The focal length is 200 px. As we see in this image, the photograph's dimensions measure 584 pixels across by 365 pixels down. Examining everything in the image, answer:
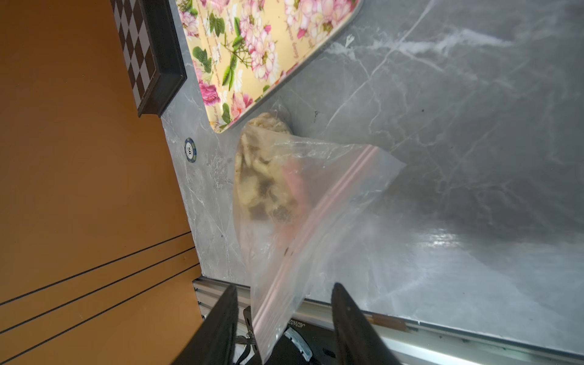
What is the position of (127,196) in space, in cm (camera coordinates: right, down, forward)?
(-32.3, 3.4, 41.8)

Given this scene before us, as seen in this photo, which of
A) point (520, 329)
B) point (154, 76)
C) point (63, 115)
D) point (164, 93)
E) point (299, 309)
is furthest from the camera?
point (63, 115)

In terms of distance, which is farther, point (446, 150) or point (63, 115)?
point (63, 115)

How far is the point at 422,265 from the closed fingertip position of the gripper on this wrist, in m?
0.104

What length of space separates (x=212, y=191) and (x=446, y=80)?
302 mm

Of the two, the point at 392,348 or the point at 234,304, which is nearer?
the point at 234,304

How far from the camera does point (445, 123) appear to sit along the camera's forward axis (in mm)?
119

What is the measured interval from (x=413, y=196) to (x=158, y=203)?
486 mm

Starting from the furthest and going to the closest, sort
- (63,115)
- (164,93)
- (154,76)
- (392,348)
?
(63,115) > (164,93) > (154,76) > (392,348)

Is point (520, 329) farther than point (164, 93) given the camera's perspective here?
No

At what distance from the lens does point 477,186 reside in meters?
0.115

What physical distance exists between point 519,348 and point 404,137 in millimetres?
128

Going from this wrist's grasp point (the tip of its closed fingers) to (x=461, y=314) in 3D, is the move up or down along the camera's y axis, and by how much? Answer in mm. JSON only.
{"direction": "down", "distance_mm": 30}

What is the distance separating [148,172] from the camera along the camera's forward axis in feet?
1.483

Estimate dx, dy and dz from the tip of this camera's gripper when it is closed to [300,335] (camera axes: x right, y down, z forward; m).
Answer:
(0.016, 0.116, 0.137)

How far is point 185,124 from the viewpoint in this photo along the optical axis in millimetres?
350

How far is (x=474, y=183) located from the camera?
0.378 ft

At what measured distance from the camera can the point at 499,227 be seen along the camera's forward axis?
0.112 m

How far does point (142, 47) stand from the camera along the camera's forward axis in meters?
0.321

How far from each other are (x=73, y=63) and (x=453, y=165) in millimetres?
630

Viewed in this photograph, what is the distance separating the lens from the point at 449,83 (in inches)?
4.53

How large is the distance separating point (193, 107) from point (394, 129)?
0.294 metres

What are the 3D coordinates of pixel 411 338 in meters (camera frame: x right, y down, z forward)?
(0.096, 0.113, 0.155)

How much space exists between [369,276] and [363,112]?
0.400 ft

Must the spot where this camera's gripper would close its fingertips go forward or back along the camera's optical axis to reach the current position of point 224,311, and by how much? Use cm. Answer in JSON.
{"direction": "back", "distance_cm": 1.9}

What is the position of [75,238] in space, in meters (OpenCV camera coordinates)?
(-0.366, 0.096, 0.356)

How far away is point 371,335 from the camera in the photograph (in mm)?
65
